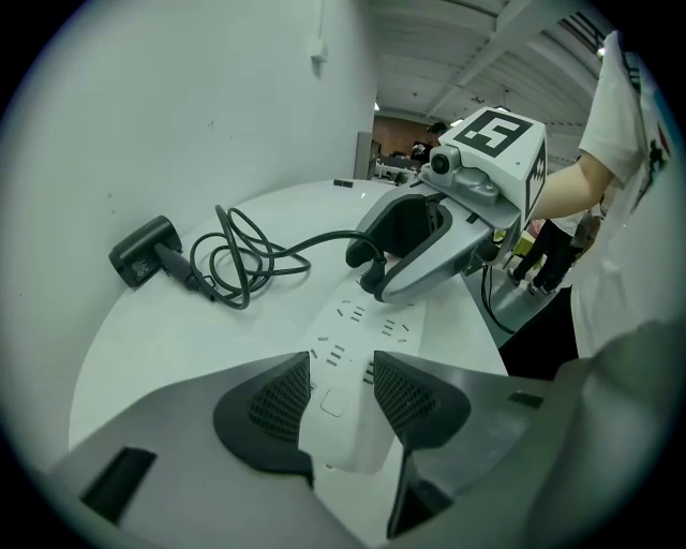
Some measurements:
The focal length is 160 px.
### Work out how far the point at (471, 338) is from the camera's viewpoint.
It's about 153 mm away.

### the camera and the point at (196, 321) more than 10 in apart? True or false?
false

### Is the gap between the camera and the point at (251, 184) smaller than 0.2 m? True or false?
false

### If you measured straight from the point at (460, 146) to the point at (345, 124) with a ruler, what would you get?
Somewhere around 1167 mm.

